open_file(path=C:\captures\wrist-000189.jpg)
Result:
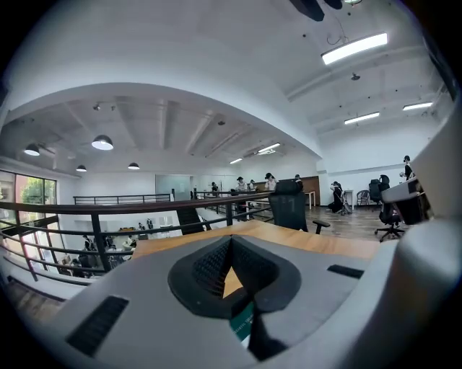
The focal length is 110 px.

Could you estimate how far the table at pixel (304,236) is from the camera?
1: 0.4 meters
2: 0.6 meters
2
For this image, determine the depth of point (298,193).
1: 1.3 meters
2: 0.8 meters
1
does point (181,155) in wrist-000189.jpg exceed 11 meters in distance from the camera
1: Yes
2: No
2
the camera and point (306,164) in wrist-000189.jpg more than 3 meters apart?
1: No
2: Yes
2
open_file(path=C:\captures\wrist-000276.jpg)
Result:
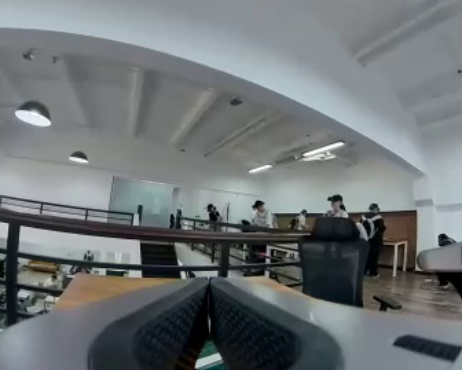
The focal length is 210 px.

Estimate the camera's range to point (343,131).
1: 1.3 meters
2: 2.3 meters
2
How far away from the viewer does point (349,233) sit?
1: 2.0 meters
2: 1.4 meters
2
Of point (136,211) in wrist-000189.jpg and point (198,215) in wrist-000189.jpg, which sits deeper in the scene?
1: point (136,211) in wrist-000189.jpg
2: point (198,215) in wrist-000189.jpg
2
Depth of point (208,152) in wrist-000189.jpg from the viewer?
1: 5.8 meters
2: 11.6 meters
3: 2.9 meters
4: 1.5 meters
1
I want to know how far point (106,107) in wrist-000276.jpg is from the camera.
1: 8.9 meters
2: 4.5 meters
2
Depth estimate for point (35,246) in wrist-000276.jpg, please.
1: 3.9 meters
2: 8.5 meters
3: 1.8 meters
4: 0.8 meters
1
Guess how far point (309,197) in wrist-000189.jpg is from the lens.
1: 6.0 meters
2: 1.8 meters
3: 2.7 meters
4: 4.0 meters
4
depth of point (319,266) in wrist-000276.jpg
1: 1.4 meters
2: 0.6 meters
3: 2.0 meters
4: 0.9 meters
1
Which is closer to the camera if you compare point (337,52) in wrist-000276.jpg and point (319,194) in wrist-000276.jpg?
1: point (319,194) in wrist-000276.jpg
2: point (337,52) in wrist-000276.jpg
2
